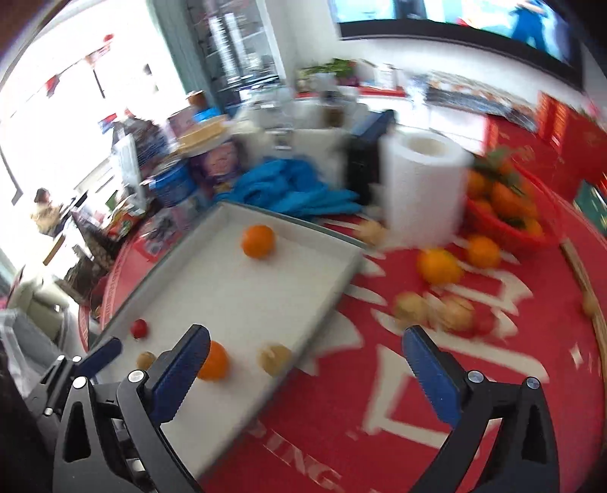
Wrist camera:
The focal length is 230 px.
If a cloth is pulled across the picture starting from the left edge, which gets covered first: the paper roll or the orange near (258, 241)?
The orange

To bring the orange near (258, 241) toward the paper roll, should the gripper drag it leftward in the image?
No

